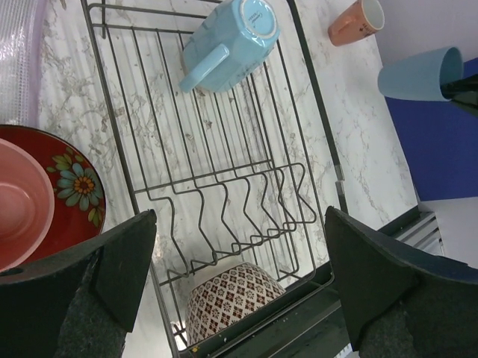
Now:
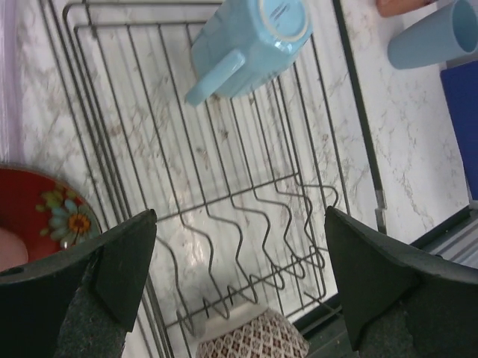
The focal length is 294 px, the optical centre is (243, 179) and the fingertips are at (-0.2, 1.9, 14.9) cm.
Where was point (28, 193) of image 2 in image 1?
[41, 154]
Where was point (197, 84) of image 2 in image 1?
[187, 75]
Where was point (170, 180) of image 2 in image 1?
[165, 157]
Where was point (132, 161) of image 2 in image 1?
[133, 138]
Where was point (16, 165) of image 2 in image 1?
[33, 128]
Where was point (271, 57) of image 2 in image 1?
[250, 50]
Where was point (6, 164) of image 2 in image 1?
[25, 127]
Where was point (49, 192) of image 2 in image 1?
[60, 156]
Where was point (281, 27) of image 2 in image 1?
[257, 28]
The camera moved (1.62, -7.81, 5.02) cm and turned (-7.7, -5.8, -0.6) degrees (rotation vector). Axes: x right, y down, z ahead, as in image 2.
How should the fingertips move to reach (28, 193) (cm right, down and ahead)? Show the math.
In image 1: (41, 154)
Lens distortion: small
Without the rotation = (41, 154) rotated by (7.7, 5.8, 0.6) degrees = (79, 114)
Disparity in y = 114 - 193 = -79 px
Pixels from centre = 114 - 179 = -65 px
Depth = (focal length * move down - pixels from centre * move ahead) / disparity = (294 * (-7.81) - (-65) * 5.02) / (-79) = (-2296.14 - (-326.3)) / (-79) = -1969.84 / (-79) = 24.9 cm
Right of the camera ~ -18.5 cm
Down from the camera ~ 1.2 cm
From the fingertips = (right, down, depth) - fingertips = (-18.5, 1.2, 24.9) - (-0.2, 1.9, 14.9) = (-18.3, -0.7, 10.0) cm
Between the fingers? no
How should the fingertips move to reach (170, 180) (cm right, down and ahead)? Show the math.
In image 1: (165, 157)
Lens distortion: small
Without the rotation = (165, 157) rotated by (7.7, 5.8, 0.6) degrees = (195, 117)
Disparity in y = 117 - 180 = -63 px
Pixels from centre = 117 - 179 = -62 px
Depth = (focal length * move down - pixels from centre * move ahead) / disparity = (294 * (-7.81) - (-62) * 5.02) / (-63) = (-2296.14 - (-311.24)) / (-63) = -1984.9 / (-63) = 31.5 cm
Right of the camera = (x - centre x) * depth / focal length = (170 - 243) * 31.5 / 294 = -7.8 cm
Down from the camera = (y - centre y) * depth / focal length = (180 - 179) * 31.5 / 294 = 0.1 cm
From the fingertips = (right, down, depth) - fingertips = (-7.8, 0.1, 31.5) - (-0.2, 1.9, 14.9) = (-7.6, -1.8, 16.6) cm
Between the fingers? no
